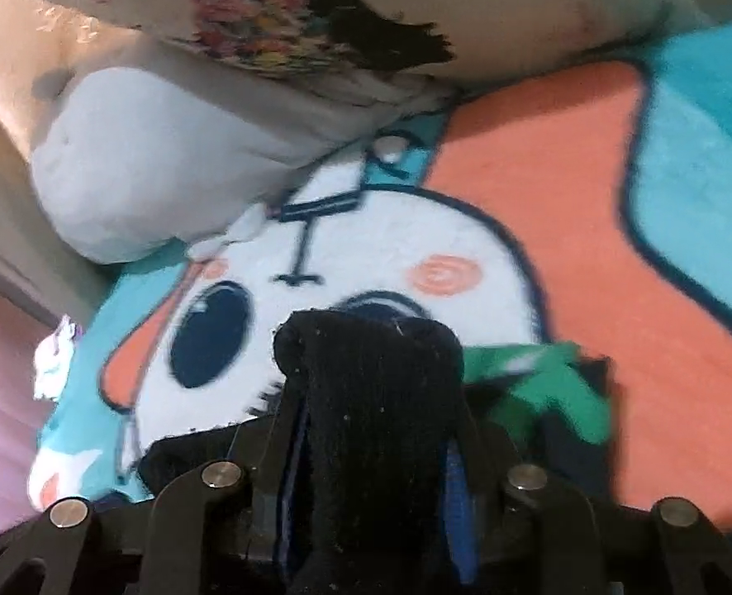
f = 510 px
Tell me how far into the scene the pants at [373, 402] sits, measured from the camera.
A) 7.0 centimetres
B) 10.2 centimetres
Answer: B)
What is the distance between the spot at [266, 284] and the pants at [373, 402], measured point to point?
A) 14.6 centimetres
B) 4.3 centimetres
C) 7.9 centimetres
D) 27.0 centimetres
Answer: D)
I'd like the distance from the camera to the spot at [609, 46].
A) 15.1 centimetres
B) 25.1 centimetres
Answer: B)
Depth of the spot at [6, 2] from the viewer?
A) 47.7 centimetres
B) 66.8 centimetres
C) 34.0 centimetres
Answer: C)
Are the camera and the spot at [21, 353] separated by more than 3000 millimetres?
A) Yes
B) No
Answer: B)
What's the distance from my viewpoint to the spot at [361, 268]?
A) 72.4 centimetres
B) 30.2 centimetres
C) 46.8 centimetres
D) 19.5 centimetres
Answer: B)
